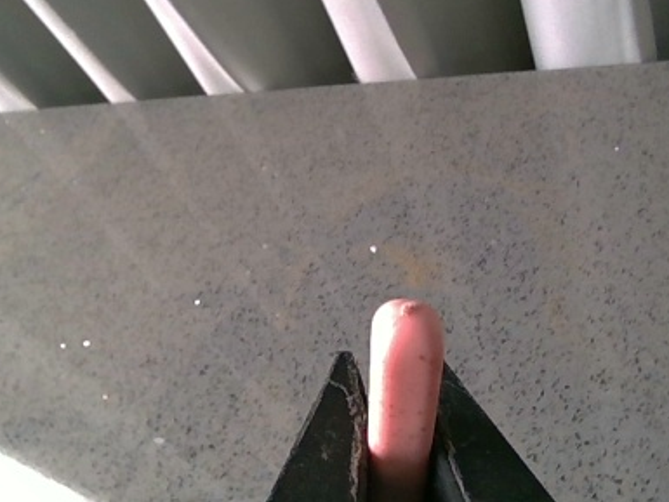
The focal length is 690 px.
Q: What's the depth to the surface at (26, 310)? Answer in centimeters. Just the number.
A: 50.6
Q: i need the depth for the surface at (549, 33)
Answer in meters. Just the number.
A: 0.442
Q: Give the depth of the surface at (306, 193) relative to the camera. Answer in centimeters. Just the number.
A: 46.9
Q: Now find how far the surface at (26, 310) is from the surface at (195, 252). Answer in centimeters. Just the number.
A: 14.0
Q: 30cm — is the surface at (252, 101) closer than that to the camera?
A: No
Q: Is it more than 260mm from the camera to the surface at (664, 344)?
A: Yes
